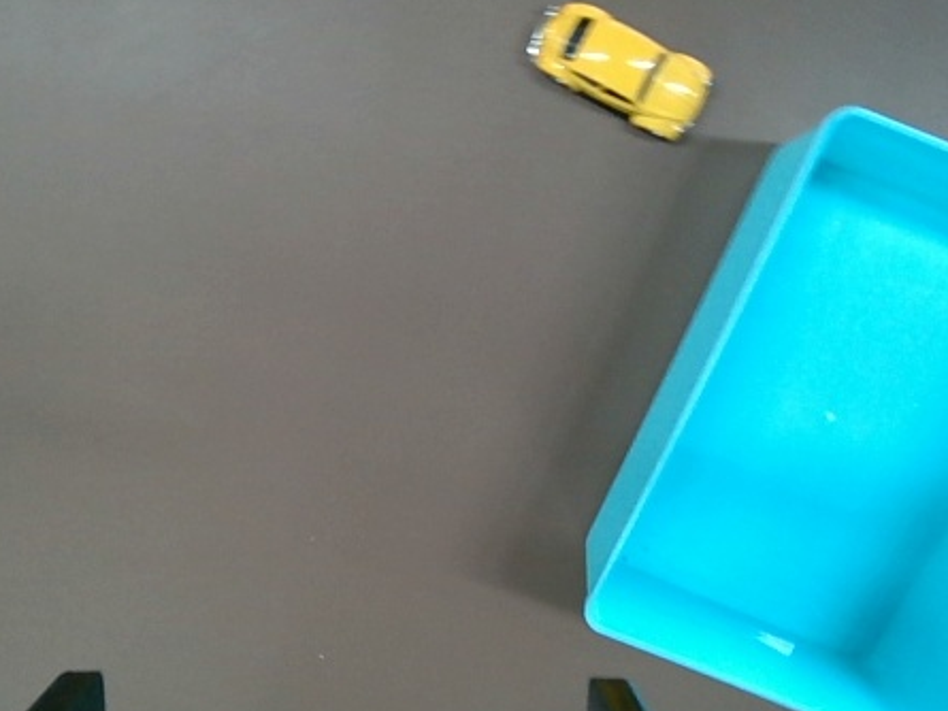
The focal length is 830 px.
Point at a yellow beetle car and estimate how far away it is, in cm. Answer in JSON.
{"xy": [589, 52], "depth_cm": 49.2}
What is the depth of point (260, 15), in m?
0.529
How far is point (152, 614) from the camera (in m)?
0.638
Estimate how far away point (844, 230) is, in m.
0.524
